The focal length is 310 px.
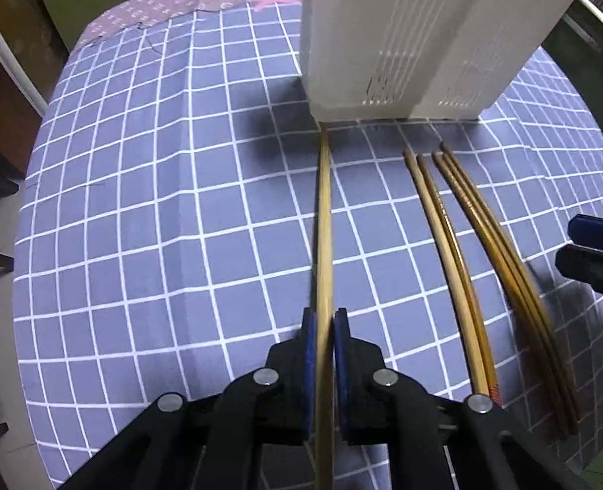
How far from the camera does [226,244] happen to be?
0.155 meters

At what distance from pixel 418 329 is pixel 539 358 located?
0.093 metres

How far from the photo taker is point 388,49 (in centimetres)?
12.4

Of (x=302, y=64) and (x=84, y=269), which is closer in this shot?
(x=84, y=269)

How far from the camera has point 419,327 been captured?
14.6 cm

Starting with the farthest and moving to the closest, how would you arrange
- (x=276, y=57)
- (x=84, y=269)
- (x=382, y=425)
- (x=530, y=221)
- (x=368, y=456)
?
1. (x=276, y=57)
2. (x=530, y=221)
3. (x=84, y=269)
4. (x=368, y=456)
5. (x=382, y=425)

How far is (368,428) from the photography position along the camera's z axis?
0.066m

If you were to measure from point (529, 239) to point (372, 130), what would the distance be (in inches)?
5.12

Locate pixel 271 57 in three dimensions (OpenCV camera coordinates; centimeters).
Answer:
(-2.5, -14.2, 20.0)

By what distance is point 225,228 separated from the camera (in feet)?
0.517

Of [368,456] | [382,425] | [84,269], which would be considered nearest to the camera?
[382,425]

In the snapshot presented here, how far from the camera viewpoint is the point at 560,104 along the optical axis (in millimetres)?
218

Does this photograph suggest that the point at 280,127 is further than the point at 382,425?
Yes

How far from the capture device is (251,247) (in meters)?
0.155

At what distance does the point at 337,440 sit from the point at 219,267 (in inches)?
4.15

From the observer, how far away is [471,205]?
0.545 ft

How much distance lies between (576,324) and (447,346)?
120 mm

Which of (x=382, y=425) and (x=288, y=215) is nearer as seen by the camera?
(x=382, y=425)

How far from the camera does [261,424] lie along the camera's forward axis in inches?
2.64

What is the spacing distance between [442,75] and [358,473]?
222 mm

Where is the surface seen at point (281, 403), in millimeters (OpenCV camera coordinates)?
(-6, 43, 74)

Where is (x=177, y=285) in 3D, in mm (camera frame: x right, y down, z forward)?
(-64, 21, 148)

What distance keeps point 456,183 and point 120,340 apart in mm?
215
